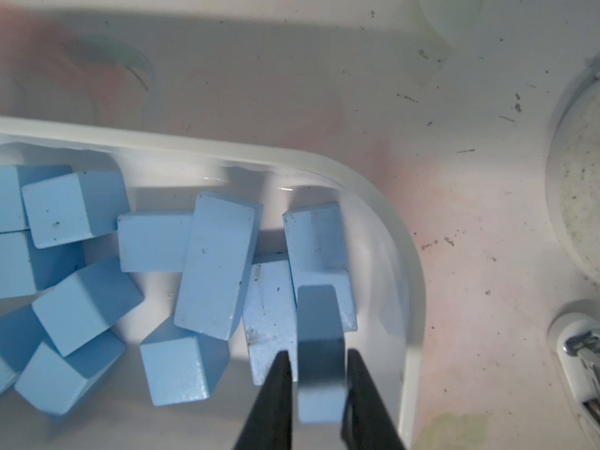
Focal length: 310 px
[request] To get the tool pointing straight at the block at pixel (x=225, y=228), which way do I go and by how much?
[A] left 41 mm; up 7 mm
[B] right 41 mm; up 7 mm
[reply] [A] left 41 mm; up 7 mm
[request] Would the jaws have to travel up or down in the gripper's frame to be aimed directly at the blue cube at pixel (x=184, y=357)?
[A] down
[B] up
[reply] [A] down
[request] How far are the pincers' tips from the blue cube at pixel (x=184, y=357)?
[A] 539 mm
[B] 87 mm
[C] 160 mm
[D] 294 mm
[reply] [B] 87 mm
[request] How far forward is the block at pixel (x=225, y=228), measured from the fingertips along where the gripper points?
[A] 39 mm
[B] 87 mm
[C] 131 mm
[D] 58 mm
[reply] [D] 58 mm
